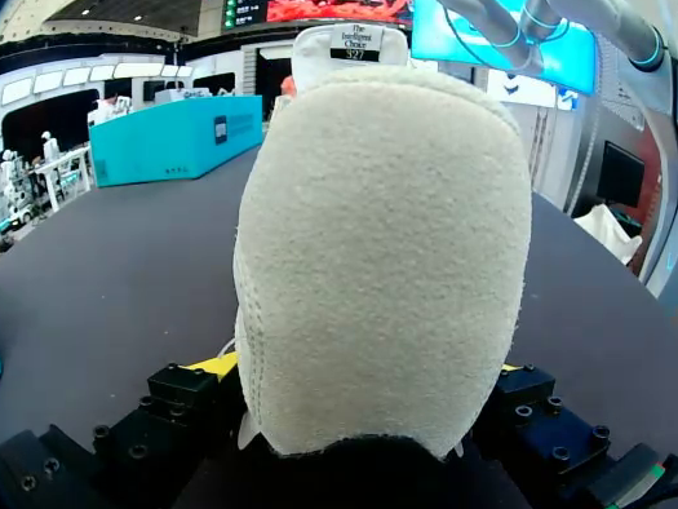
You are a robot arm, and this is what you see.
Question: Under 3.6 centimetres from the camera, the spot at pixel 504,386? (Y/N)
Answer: N

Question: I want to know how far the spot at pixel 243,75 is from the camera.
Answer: 435.9 centimetres

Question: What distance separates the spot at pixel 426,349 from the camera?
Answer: 4.4 centimetres

